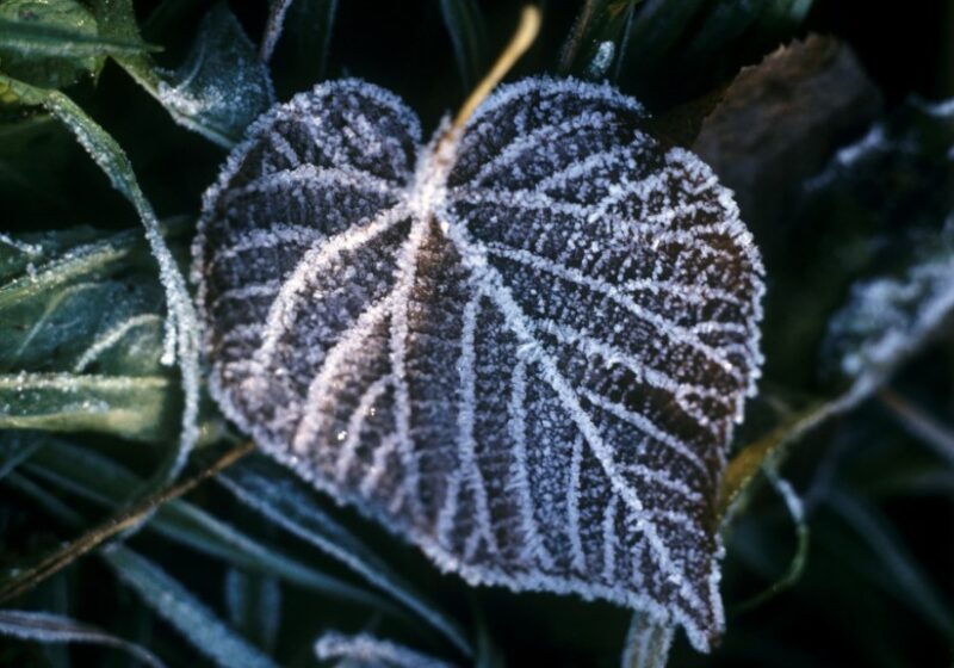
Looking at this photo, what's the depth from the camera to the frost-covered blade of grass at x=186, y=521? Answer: 17.5 centimeters.
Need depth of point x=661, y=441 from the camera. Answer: 15.7 centimeters.
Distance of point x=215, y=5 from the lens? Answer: 16.4 centimeters.
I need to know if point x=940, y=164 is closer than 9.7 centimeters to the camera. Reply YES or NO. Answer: NO.
